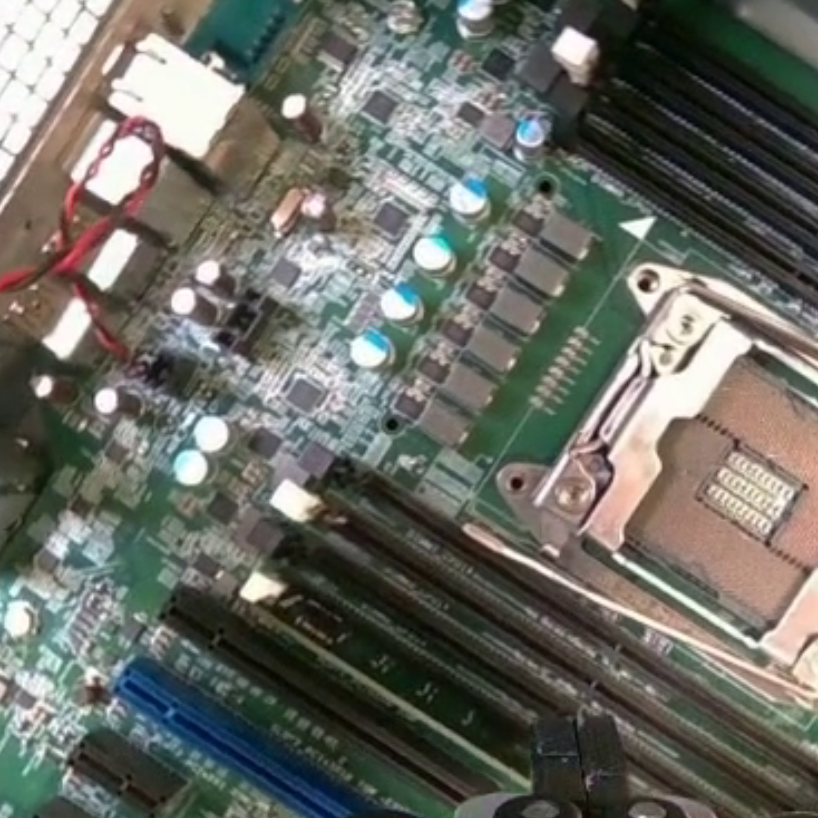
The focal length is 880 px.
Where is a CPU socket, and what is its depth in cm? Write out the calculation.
Location: (750, 487)
Edges: (661, 629), (815, 337)
Size in the image = √((815 − 661)² + (629 − 337)²) = 330 px
Real size ≈ 7.6 cm
Distance from the camera = focal length × real size ÷ size in the image = 880 × 7.6 ÷ 330 = 20.3 cm
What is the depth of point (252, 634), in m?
0.204
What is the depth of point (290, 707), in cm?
21.0
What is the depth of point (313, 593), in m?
0.202
